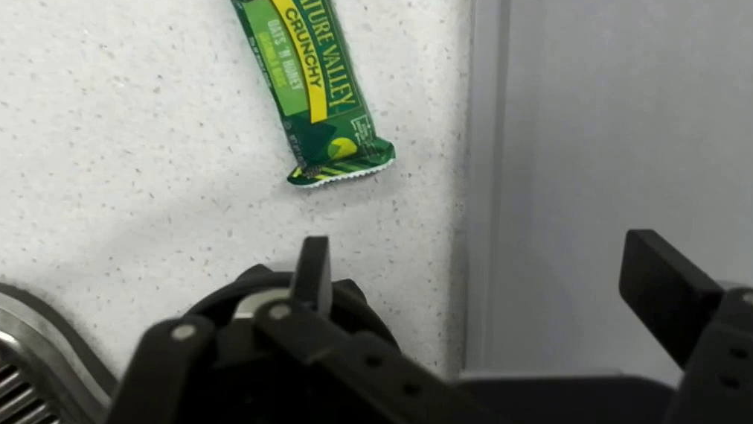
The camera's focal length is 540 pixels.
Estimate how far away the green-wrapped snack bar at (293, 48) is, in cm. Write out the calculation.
True span ≈ 4.0 cm
Edges: (258, 62), (340, 30)
Apparent span = √((340 - 258)² + (62 - 30)²) = 88 px
Distance from the camera = focal length × true span / apparent span = 540 × 4.0 / 88 = 24.5 cm
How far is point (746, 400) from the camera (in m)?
0.078
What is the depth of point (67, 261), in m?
0.301
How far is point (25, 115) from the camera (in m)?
0.274
